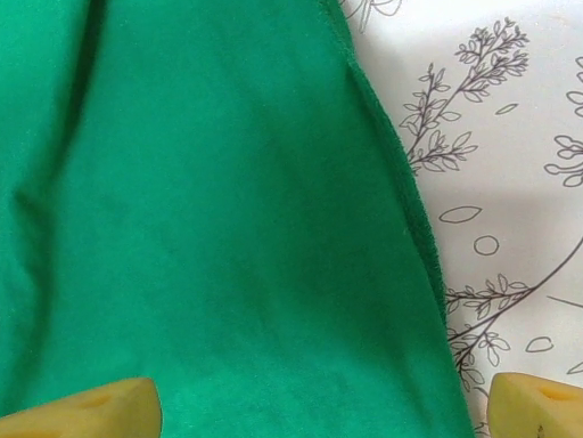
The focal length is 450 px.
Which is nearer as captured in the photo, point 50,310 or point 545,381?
point 545,381

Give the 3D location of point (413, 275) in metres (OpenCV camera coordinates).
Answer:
(0.035, 0.016, 0.124)

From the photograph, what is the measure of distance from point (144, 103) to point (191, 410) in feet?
0.35

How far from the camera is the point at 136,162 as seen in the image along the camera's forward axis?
159mm

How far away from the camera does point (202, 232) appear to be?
150mm

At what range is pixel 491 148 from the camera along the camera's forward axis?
120 millimetres

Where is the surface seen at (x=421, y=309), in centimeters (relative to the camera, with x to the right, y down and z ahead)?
(3.7, 2.6, 12.3)

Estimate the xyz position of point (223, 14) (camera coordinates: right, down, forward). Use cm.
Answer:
(-2.2, -6.6, 14.6)

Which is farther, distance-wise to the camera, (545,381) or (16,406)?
(16,406)

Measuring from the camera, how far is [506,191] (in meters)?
0.12

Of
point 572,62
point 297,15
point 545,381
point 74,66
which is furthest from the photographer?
point 74,66

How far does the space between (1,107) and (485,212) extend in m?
0.18

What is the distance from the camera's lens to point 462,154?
0.12 m

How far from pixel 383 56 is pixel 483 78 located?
29mm

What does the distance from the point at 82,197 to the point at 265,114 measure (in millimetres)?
78

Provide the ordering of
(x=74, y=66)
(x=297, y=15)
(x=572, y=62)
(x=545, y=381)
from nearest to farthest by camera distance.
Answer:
(x=545, y=381), (x=572, y=62), (x=297, y=15), (x=74, y=66)

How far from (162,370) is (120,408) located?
0.08m

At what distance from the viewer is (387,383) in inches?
4.99

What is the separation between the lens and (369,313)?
12.9 centimetres

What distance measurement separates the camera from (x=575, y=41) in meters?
0.11

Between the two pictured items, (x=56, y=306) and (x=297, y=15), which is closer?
(x=297, y=15)

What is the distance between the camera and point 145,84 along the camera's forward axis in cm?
15.8

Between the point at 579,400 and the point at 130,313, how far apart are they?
0.14 metres
